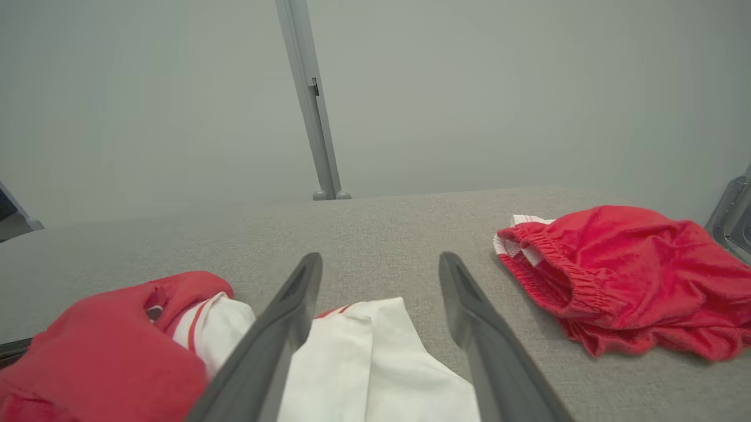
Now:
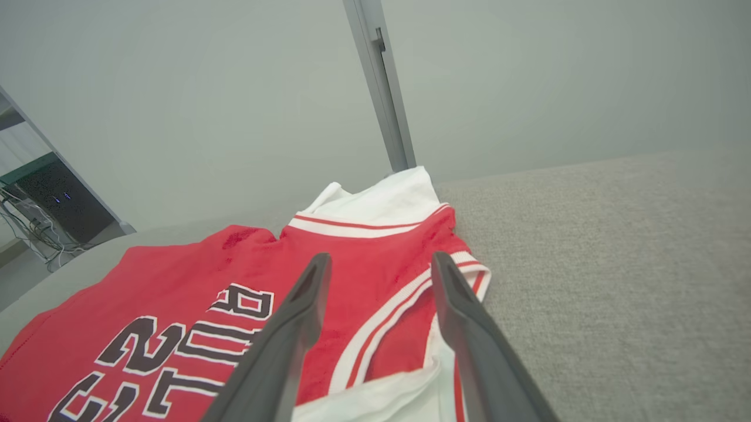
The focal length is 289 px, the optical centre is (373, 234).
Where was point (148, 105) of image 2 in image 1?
[86, 104]
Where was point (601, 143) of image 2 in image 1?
[472, 184]
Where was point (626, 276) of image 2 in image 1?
[430, 250]
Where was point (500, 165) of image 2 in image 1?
[404, 194]
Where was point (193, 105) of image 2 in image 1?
[136, 111]
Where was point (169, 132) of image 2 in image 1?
[103, 132]
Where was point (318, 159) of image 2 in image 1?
[255, 174]
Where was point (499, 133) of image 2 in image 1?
[403, 170]
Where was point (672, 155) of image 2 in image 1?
[484, 193]
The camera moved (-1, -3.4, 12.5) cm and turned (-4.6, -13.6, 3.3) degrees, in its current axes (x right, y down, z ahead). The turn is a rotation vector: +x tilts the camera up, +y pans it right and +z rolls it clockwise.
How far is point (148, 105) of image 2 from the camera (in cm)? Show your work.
In image 1: (86, 104)
Lens distortion: too large to triangulate
Depth by eye ≈ 68.3 cm
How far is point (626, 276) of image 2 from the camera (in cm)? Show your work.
In image 1: (430, 250)
Lens distortion: too large to triangulate
Depth by eye ≈ 15.0 cm
